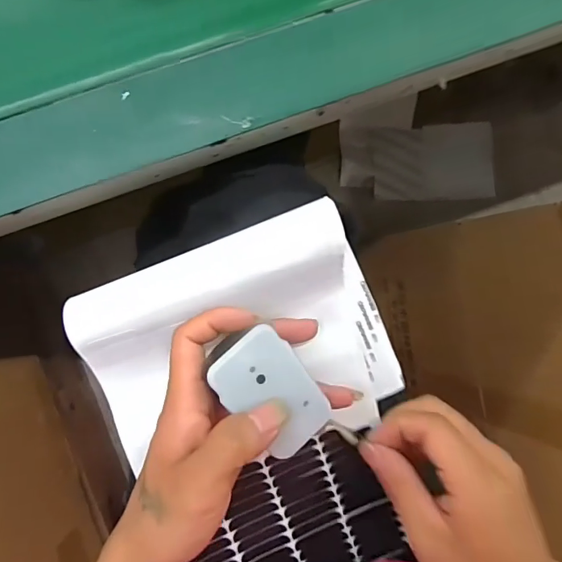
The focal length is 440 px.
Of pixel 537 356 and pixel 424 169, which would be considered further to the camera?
pixel 424 169

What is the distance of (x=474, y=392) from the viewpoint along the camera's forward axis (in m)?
0.669

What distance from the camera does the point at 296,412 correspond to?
249mm

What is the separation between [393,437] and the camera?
0.298m

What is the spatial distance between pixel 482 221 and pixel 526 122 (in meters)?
0.674

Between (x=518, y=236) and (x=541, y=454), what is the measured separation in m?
0.247

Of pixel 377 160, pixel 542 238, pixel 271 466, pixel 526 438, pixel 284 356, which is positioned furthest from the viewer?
pixel 377 160

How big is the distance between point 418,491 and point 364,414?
5.2 centimetres

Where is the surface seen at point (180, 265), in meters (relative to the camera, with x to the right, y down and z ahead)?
(-0.061, -0.009, 0.251)

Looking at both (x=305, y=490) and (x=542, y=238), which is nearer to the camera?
(x=305, y=490)

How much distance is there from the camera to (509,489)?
27.3cm

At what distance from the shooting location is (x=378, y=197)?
3.391ft

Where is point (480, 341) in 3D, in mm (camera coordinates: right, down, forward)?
(245, 75, 651)

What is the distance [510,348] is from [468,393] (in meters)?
0.103

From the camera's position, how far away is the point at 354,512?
342 mm

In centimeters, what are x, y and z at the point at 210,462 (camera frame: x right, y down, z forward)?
(-3.6, 8.6, 21.4)

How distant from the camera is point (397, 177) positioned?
105.3 centimetres

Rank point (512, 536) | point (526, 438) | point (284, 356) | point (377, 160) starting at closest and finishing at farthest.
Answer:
point (284, 356) < point (512, 536) < point (526, 438) < point (377, 160)

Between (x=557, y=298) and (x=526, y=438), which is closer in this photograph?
(x=557, y=298)

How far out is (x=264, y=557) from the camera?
32.8 centimetres

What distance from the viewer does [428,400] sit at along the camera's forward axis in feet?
1.018

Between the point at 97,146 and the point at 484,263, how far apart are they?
0.522 metres

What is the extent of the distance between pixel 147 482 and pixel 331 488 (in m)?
0.154
